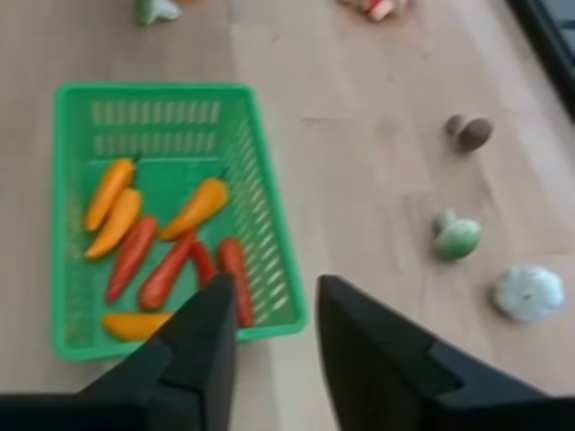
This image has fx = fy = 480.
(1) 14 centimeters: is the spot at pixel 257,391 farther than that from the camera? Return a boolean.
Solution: True
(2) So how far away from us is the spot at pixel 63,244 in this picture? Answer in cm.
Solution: 21.0 centimeters
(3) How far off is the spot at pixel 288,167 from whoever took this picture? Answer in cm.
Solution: 34.0 centimeters
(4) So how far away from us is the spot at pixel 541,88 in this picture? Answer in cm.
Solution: 46.5 centimeters
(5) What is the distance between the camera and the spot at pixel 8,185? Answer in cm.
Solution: 27.4 centimeters
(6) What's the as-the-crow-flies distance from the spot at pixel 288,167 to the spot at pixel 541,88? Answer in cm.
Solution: 27.5 centimeters
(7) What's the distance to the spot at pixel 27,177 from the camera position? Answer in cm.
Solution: 27.9 centimeters
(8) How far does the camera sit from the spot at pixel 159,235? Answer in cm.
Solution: 28.2 centimeters
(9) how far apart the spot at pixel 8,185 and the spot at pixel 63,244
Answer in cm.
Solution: 9.7 centimeters
